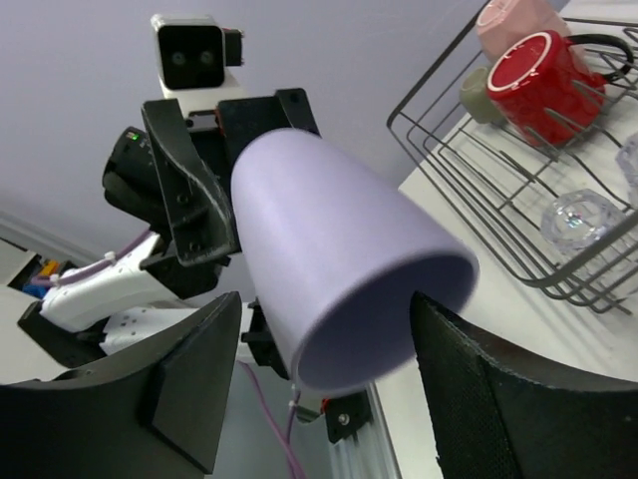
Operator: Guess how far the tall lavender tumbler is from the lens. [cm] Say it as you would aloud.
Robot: Thirteen centimetres
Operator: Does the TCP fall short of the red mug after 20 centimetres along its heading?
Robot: Yes
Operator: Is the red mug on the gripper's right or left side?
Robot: Right
